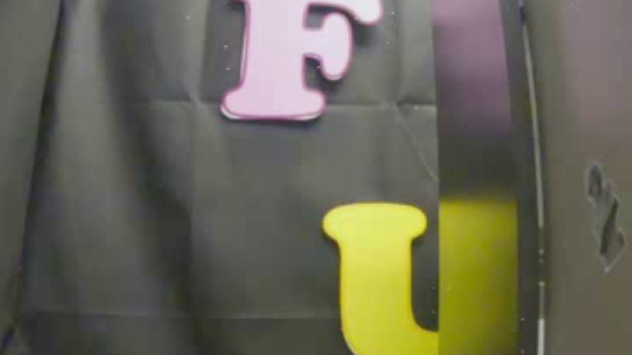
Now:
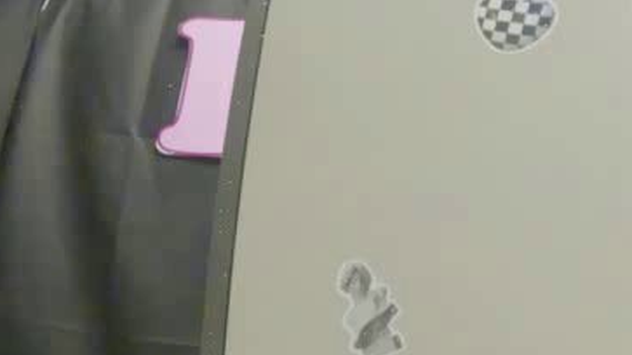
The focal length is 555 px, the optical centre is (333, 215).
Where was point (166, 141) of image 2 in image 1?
[232, 106]
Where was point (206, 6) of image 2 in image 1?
out of view
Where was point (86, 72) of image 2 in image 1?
[128, 36]
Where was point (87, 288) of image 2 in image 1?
[163, 267]
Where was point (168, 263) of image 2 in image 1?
[251, 234]
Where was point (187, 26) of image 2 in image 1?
out of view
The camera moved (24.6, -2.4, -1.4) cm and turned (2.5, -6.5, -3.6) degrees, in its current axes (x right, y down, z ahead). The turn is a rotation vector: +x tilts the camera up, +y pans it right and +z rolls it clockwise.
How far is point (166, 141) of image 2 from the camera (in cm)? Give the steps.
Same point in image 1: (232, 106)
Lens distortion: too large to triangulate
Estimated depth ≈ 95.5 cm
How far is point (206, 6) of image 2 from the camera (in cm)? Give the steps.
Same point in image 1: out of view, so can't triangulate
Estimated depth ≈ 101.0 cm
